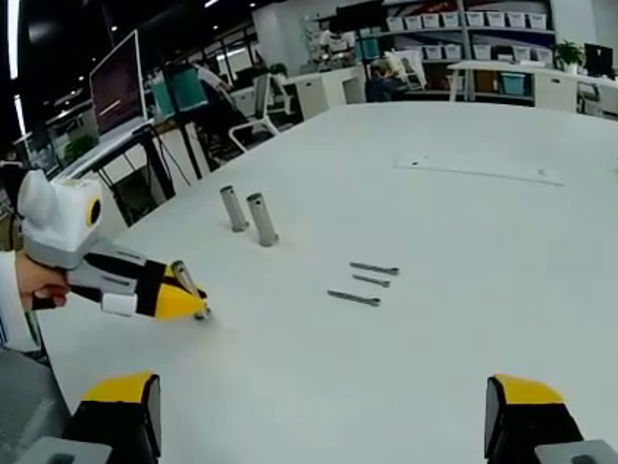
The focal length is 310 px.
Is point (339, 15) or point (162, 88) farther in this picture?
point (339, 15)

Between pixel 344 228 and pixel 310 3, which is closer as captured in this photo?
pixel 344 228

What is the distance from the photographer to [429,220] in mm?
353

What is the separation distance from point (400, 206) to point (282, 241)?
0.16 metres

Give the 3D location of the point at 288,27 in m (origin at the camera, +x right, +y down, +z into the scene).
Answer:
(-0.399, -4.058, 5.203)

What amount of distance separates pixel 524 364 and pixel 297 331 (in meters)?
0.19

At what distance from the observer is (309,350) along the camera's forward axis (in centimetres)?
23.7

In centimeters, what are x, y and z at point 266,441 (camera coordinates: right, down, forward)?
(-2.9, 14.0, 17.4)

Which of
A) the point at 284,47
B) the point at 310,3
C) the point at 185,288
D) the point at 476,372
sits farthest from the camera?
the point at 284,47

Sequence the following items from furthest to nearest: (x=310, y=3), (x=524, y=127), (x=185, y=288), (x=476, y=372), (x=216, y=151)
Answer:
(x=310, y=3), (x=216, y=151), (x=524, y=127), (x=185, y=288), (x=476, y=372)

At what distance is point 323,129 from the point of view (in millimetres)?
848

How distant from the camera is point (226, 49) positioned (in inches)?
210.52

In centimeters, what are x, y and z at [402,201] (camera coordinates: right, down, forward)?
(12.5, -4.1, 40.3)

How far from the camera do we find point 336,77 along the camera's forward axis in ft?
11.05

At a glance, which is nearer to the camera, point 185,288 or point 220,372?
point 220,372

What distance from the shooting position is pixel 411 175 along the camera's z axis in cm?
46.9

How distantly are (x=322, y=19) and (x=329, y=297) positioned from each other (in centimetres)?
602.4

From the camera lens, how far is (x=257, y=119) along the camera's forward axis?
7.330 ft

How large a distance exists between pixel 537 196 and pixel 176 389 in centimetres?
47.9

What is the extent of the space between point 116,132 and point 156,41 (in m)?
1.14

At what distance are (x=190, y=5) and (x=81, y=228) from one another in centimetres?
188.9

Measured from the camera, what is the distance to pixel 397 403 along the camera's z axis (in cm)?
18.0

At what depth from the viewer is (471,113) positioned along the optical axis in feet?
2.42
